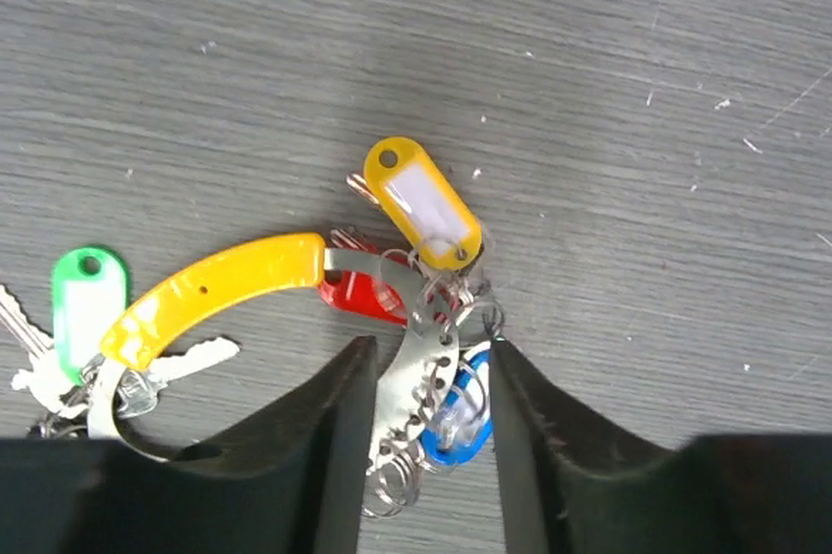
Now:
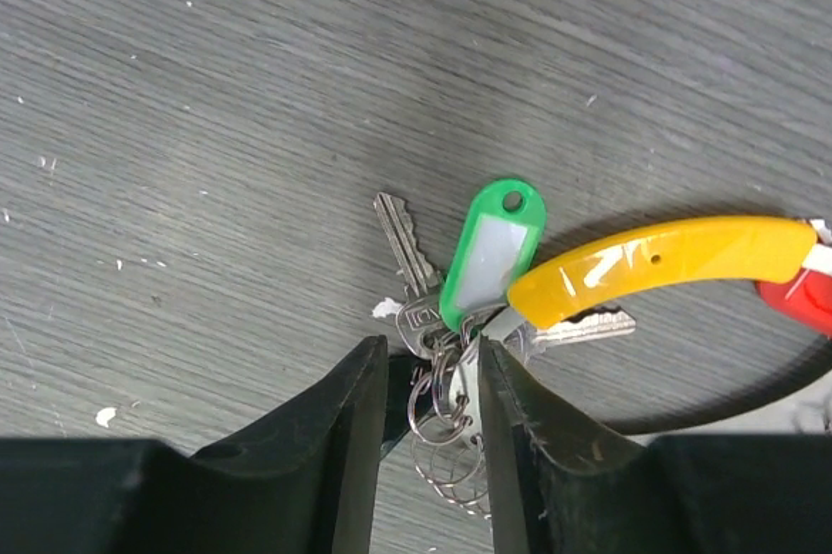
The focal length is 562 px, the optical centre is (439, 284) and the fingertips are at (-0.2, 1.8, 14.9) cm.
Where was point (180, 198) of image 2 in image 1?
out of view
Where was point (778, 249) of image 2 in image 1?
[295, 259]
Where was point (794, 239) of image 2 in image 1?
[305, 249]
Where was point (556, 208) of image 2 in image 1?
[134, 264]
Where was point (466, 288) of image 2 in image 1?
[75, 347]
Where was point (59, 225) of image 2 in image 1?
out of view
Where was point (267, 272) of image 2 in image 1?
out of view
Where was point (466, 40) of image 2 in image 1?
[14, 148]
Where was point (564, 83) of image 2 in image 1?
[104, 164]
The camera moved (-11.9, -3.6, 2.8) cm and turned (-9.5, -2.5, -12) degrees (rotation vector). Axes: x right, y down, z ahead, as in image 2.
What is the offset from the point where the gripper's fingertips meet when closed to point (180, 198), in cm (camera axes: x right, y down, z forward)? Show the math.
Match in image 1: out of view, so can't triangulate
Depth ~ 16.0 cm
Right of the camera = (x - centre x) * depth / focal length = (180 - 439) * 16.0 / 562 = -7.4 cm
Down from the camera = (y - centre y) * depth / focal length = (198 - 284) * 16.0 / 562 = -2.4 cm
From the fingertips = (right, down, depth) - fingertips = (-7.4, -2.4, 16.0) - (-0.2, 1.8, 14.9) = (-7.2, -4.2, 1.1) cm
Between the fingers? no
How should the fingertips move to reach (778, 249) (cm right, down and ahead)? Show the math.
Match in image 1: (295, 259)
Lens distortion: small
Corrected for the turn = (295, 259) rotated by (9.5, 2.5, 12) degrees = (336, 138)
Parallax in x = 336 - 778 = -442 px
Pixels from centre = 336 - 439 = -103 px
Depth = (focal length * move right - pixels from centre * move ahead) / parallax = (562 * (-11.9) - (-103) * 2.8) / (-442) = (-6687.8 - (-288.4)) / (-442) = -6399.4 / (-442) = 14.5 cm
Right of the camera ~ 8.9 cm
Down from the camera ~ -0.9 cm
From the fingertips = (right, down, depth) - fingertips = (8.9, -0.9, 14.5) - (-0.2, 1.8, 14.9) = (9.1, -2.7, -0.4) cm
Between the fingers? no
